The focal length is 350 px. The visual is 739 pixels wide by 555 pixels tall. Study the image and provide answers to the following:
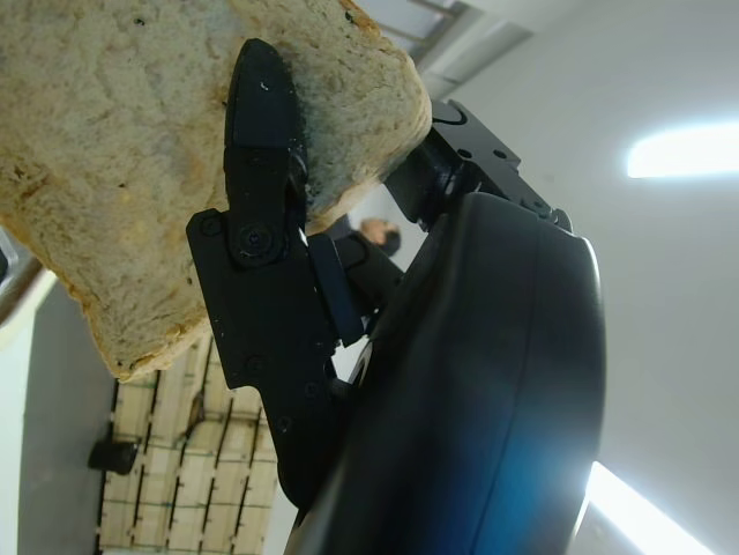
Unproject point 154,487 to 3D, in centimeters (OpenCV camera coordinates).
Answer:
(-150.1, 159.7, 254.2)

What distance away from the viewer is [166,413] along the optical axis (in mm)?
2514

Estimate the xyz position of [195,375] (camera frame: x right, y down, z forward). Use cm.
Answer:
(-121.1, 77.8, 260.3)

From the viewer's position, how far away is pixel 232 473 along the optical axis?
2.792 meters

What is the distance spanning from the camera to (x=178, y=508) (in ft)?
8.701

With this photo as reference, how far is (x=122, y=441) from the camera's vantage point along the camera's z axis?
2.397 meters

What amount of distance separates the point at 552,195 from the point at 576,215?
0.753 feet

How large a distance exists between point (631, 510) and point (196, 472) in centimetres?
275.2

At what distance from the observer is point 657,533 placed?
50.28 inches

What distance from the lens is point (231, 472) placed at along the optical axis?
2.786m

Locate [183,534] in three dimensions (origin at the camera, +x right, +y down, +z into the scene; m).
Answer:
(-1.376, 2.080, 2.705)

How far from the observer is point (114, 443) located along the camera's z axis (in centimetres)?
234.8

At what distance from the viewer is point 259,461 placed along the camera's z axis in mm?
2869

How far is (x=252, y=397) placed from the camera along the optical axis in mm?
2909
